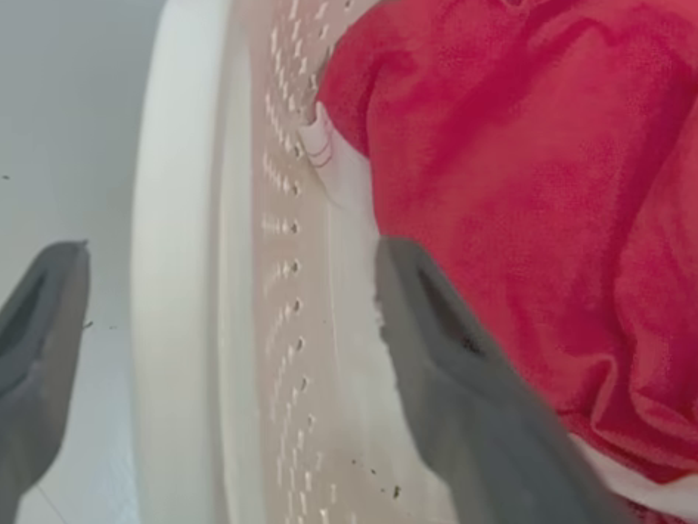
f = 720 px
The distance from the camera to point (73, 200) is 230mm.
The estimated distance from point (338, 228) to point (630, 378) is 89mm.
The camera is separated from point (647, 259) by 210mm.
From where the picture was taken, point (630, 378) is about 208mm away.
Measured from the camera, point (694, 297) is 204mm away.
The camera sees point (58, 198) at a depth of 229mm.
